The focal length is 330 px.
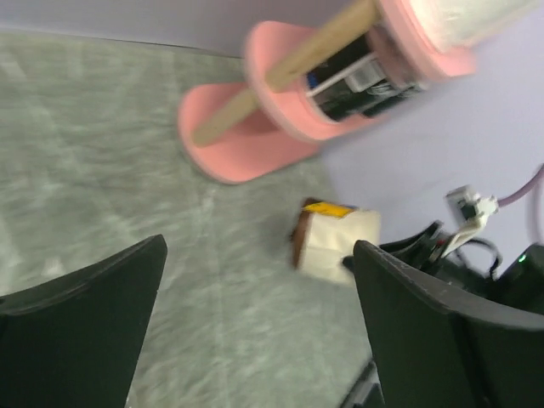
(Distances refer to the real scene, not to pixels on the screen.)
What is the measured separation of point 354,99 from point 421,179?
379mm

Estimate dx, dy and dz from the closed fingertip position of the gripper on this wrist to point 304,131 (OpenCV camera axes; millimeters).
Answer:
(50, -114, 281)

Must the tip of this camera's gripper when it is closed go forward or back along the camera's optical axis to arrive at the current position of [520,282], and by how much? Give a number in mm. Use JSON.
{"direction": "forward", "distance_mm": 168}

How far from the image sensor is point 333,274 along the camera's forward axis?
0.462 m

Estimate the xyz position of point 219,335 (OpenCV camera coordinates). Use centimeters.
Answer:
(-7.4, 18.6, 47.8)

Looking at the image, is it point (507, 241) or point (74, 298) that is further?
point (507, 241)

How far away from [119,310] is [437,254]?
1.139ft

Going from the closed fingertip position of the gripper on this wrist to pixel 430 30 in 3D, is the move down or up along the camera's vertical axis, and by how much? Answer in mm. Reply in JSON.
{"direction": "up", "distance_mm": 184}

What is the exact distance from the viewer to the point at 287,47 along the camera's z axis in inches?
18.05

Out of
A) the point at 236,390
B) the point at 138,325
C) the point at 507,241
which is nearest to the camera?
the point at 138,325

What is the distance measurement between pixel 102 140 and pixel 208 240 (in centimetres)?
20.4

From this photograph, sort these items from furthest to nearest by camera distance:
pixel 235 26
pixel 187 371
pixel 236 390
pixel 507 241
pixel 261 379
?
pixel 507 241 > pixel 235 26 > pixel 261 379 > pixel 236 390 > pixel 187 371

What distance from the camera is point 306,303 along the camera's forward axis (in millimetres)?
629

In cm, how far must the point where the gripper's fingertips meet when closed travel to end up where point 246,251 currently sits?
41.7

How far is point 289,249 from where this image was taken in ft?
2.090

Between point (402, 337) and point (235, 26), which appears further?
point (235, 26)

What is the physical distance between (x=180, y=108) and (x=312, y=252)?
11.81 inches

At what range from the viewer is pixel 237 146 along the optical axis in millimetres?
576

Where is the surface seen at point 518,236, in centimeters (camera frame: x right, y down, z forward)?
(48.4, 6.0, 64.4)

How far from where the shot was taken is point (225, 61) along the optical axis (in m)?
0.662

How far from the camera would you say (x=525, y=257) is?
1.034 feet

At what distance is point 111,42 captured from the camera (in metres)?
0.490

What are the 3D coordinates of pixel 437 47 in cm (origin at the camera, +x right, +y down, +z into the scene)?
(16.5, -15.8, 32.7)

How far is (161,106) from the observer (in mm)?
521

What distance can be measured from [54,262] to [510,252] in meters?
0.776

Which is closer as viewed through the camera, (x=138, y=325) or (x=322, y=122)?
(x=138, y=325)

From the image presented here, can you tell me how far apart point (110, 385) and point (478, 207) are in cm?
37.1
